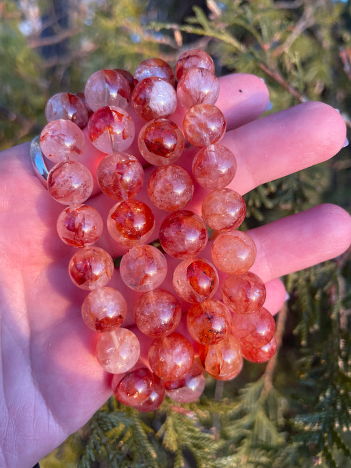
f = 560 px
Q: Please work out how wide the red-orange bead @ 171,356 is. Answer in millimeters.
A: Measured across, the red-orange bead @ 171,356 comes to 12 millimeters.
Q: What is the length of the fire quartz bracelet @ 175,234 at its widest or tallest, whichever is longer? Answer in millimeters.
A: The maximum extent of the fire quartz bracelet @ 175,234 is roughly 85 millimeters.
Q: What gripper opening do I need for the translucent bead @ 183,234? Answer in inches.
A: For the translucent bead @ 183,234, the width is 0.5 inches.
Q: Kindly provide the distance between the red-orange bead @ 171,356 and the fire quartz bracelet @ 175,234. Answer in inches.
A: The 3D distance between the red-orange bead @ 171,356 and the fire quartz bracelet @ 175,234 comes to 1.2 inches.
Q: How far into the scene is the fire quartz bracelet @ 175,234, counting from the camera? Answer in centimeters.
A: From where the picture was taken, the fire quartz bracelet @ 175,234 is about 13.8 centimeters away.
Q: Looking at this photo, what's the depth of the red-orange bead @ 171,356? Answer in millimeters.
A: Looking through the camera, the red-orange bead @ 171,356 is about 138 millimeters away.
